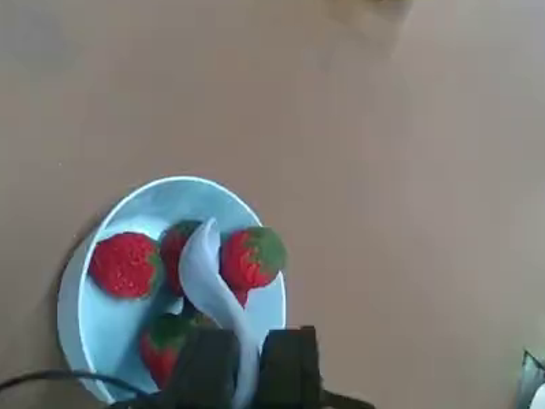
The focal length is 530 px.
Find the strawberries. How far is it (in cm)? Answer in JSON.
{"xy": [124, 264], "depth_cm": 24.5}
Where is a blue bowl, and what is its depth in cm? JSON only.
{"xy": [74, 318], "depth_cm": 21.9}
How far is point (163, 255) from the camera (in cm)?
26.7
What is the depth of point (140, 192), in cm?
24.3
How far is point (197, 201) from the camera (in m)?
0.272
